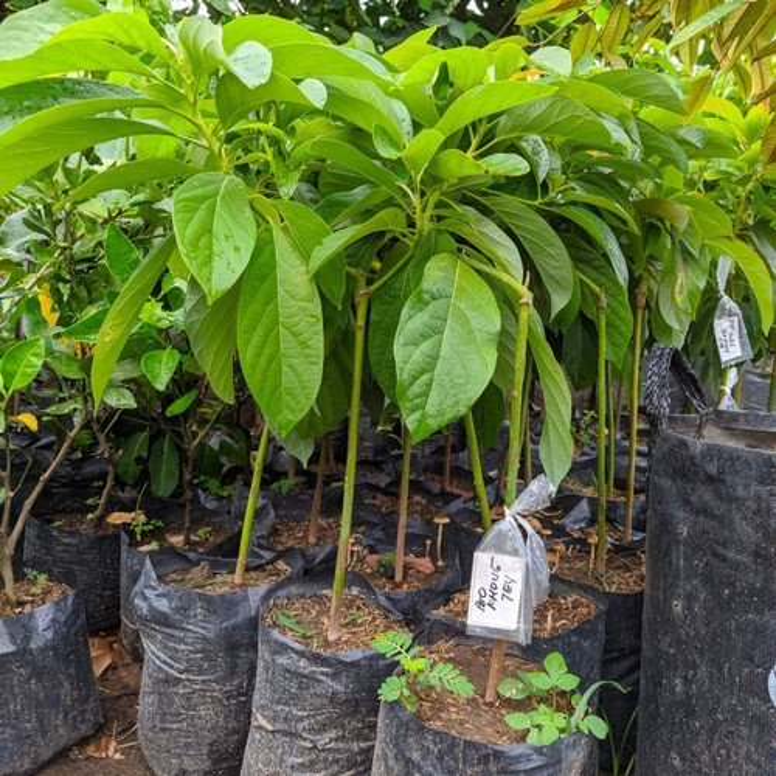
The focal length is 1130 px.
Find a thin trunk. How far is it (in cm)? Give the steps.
Position in the image: (351, 461)
Edge pixels: (332, 641), (363, 278)
Apparent size = √((363 - 332)² + (641 - 278)²) = 364 px
Physical size ≈ 39.7 cm
Distance from the camera = focal length × physical size / apparent size = 1130 × 39.7 / 364 = 123.2 cm
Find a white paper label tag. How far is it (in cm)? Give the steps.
Position in the image: (495, 590)
Edge pixels: (491, 627), (502, 556)
Apparent size = √((502 - 491)² + (627 - 556)²) = 72 px
Physical size ≈ 6.5 cm
Distance from the camera = focal length × physical size / apparent size = 1130 × 6.5 / 72 = 102.0 cm
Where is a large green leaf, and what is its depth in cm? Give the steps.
Position in the image: (281, 331)
Edge pixels: (273, 228), (286, 433)
Apparent size = √((286 - 273)² + (433 - 228)²) = 205 px
Physical size ≈ 18.6 cm
Distance from the camera = focal length × physical size / apparent size = 1130 × 18.6 / 205 = 102.5 cm
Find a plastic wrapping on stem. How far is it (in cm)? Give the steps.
Position in the image: (511, 571)
Edge pixels: (494, 637), (537, 477)
Apparent size = √((537 - 494)² + (637 - 477)²) = 166 px
Physical size ≈ 15.0 cm
Distance from the camera = focal length × physical size / apparent size = 1130 × 15.0 / 166 = 102.1 cm
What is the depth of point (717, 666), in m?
1.071
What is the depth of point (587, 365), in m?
1.481
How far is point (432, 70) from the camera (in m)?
1.094
